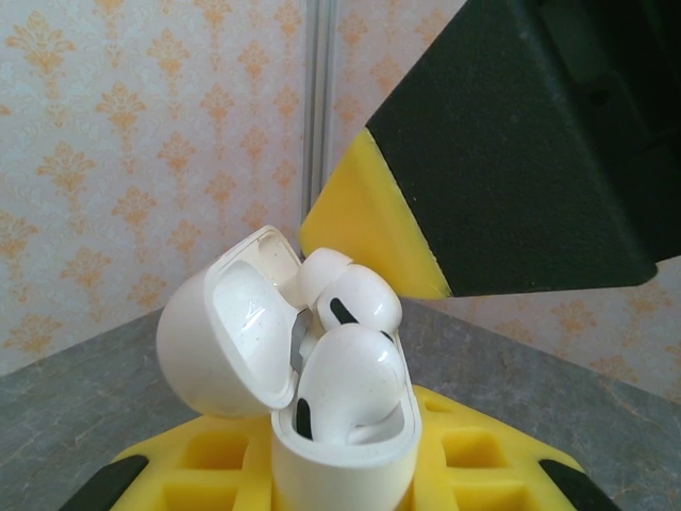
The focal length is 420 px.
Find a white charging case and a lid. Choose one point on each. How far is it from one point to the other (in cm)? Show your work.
White charging case: at (346, 458), depth ≈ 5.2 cm
Lid: at (223, 324), depth ≈ 5.8 cm
Offset in the image plane ≈ 2.3 cm
Depth offset = 5.8 − 5.2 = 0.6 cm
Total distance = √(offset in the image plane² + depth offset²) = √(2.3² + 0.6²) = 2.4 cm
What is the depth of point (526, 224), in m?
0.07
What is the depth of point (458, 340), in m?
0.59
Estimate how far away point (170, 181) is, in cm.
57.9
